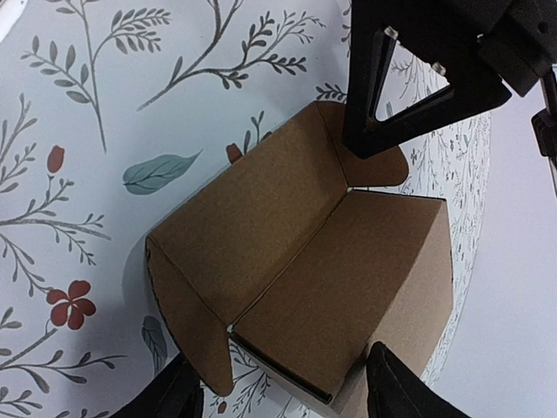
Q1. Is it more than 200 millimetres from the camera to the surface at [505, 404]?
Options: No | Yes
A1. Yes

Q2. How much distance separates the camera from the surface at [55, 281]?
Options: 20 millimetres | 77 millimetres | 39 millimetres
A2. 77 millimetres

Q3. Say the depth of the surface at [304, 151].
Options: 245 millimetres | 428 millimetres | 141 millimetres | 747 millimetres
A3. 141 millimetres

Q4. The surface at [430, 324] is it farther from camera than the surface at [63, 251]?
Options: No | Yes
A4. Yes

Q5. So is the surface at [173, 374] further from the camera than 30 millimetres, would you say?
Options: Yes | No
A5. Yes

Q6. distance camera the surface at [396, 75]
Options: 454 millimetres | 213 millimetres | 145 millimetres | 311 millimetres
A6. 213 millimetres

